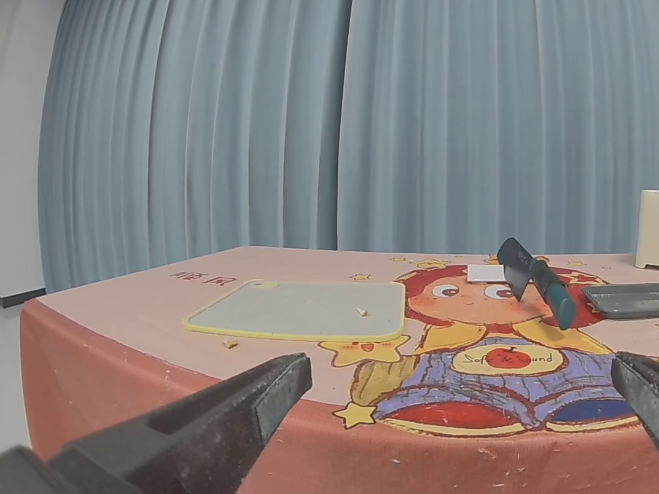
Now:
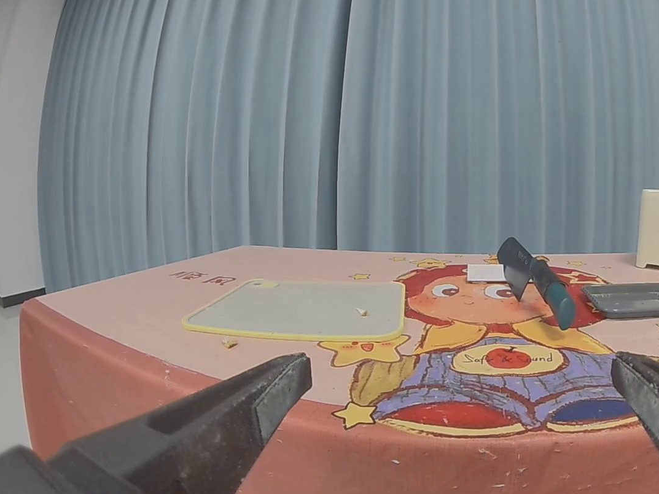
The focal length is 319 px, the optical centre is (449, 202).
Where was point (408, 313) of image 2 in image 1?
[408, 314]
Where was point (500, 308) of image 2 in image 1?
[500, 309]
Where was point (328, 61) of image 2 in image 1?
[328, 62]
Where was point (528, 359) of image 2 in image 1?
[528, 359]
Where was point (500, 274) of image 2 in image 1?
[500, 275]
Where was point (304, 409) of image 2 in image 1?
[304, 409]
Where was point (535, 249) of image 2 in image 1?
[535, 249]
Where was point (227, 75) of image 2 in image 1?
[227, 76]
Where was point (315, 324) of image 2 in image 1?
[316, 325]
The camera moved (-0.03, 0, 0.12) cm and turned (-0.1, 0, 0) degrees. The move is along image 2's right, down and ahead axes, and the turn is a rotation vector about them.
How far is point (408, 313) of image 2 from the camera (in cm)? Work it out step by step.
In image 1: (408, 314)
Lens distortion: small
Without the rotation = (408, 314) rotated by (0.1, 0, 0) degrees = (408, 313)
Disparity in x = 408 − 408 = 0 px, too small to triangulate
Estimated depth ≈ 36.5 cm
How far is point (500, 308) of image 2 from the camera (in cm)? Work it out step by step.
In image 1: (500, 309)
Lens distortion: small
Without the rotation = (500, 309) rotated by (0.1, 0, 0) degrees = (500, 308)
Disparity in x = 500 − 500 = 0 px, too small to triangulate
Estimated depth ≈ 38.5 cm
